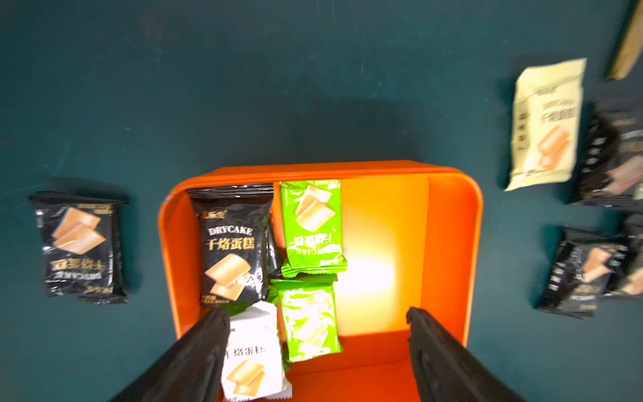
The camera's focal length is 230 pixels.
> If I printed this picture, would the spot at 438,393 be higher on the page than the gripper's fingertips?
no
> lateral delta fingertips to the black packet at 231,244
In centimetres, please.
left by 5.8 cm
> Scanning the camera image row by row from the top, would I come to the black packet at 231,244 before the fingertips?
yes
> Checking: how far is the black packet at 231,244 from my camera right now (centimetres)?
14.9 cm
